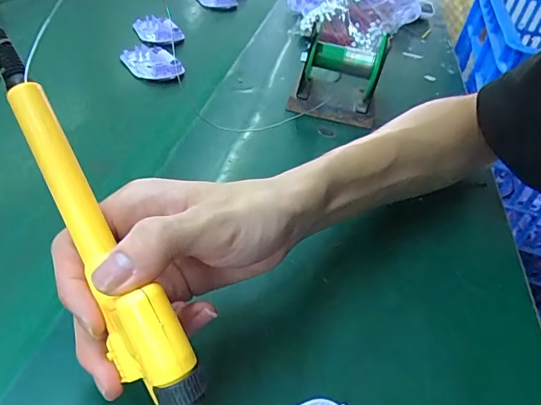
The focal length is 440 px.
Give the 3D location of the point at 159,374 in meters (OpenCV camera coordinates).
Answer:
(-0.042, 0.065, 0.163)

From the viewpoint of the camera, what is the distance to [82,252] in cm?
18.7

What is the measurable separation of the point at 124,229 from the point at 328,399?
146 millimetres

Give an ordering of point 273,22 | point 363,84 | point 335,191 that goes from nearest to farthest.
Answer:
1. point 335,191
2. point 363,84
3. point 273,22

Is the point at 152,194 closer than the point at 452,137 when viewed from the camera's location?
Yes

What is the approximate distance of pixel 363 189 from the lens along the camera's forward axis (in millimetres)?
293

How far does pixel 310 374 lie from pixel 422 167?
171mm

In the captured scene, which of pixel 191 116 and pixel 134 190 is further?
pixel 191 116

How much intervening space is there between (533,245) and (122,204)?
2.218 feet

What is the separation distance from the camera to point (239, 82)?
526 mm

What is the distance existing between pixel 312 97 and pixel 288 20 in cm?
25.4

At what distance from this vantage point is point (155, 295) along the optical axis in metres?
0.169

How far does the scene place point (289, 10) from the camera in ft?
2.348

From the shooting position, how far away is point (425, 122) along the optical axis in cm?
34.8

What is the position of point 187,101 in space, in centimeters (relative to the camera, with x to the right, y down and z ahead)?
(-9.2, -11.2, 48.3)

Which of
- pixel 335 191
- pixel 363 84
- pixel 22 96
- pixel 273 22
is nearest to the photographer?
pixel 22 96

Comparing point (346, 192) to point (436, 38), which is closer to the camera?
point (346, 192)

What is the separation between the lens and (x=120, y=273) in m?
0.166

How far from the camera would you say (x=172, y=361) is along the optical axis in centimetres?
16.4

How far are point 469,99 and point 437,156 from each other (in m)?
0.076

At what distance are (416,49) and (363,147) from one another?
449 millimetres

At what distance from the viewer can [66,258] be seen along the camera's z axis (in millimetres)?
189

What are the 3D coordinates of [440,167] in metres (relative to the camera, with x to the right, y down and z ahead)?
(0.127, -0.026, 0.350)
